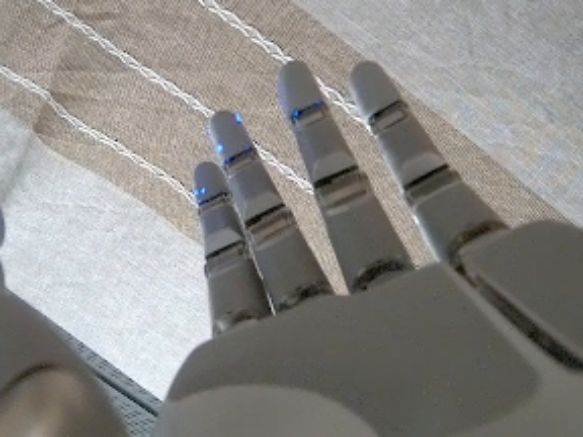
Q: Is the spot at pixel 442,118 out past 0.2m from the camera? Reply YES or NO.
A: YES
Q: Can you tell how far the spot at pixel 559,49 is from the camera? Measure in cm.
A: About 49.8cm
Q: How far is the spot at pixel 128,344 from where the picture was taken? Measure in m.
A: About 0.729m
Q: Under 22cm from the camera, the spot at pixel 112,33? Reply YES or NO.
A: NO
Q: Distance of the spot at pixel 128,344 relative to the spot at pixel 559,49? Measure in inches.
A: About 27.4in
